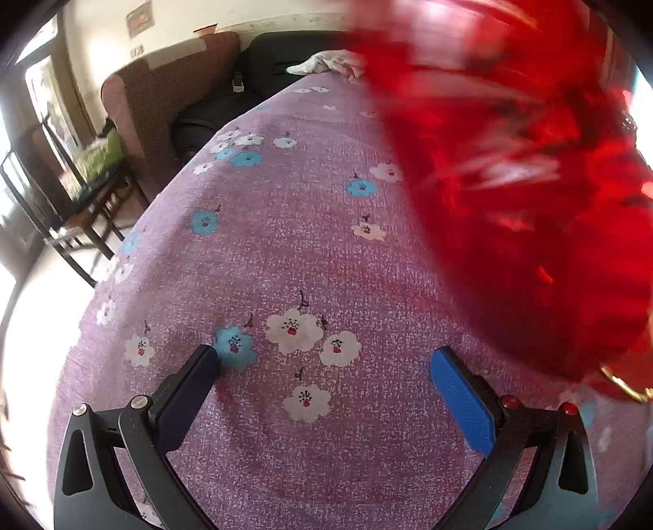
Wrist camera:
Q1. Not the pixel distance, the real one: how far is the purple flowered cloth seen at (x=285, y=253) from the spot at pixel (x=133, y=207) (metres)? Tell me briefly.
A1. Roughly 1.416 m.

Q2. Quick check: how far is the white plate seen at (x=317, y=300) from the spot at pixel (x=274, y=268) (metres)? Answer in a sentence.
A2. I don't see the white plate anywhere in the frame.

